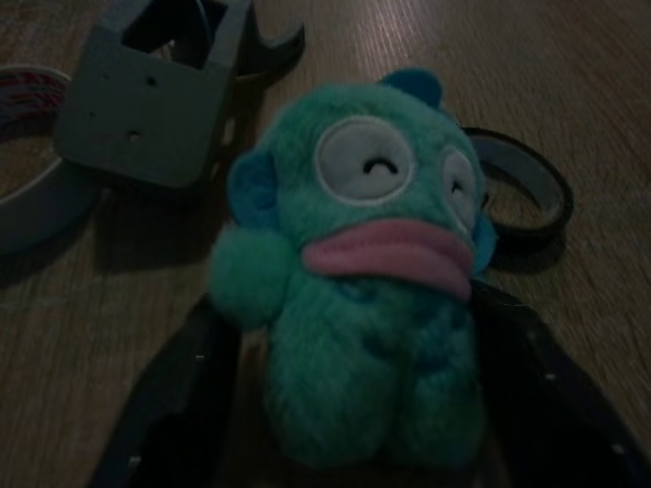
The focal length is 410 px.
Judging by eye, pixel column 424, row 67 is 19.0 cm from the camera.
Seen from the camera, pixel column 588, row 283 lies at a depth of 12.9 cm.
How much farther the pale tape roll at column 31, row 193 is than the teal plush at column 367, row 275 from the camera: 4.8 cm.
Going straight from the pale tape roll at column 31, row 193 to the teal plush at column 367, row 275 covers 11.8 cm.
The distance from the camera to pixel column 538, row 227 is 13.0 cm.
The distance from the camera to the grey bracket at column 153, row 90 is 12.8 cm.
